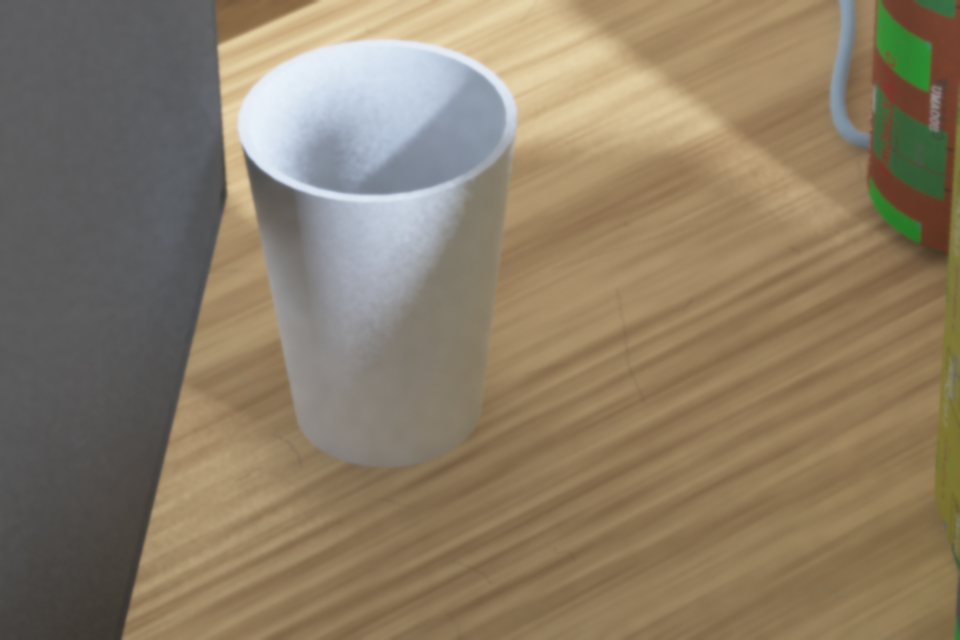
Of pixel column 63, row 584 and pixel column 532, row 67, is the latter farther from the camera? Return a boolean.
true
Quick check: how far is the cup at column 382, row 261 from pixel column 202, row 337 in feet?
0.4
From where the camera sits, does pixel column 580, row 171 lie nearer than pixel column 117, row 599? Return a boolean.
false
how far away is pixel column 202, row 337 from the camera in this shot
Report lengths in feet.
4.5
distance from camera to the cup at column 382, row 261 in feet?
4.2
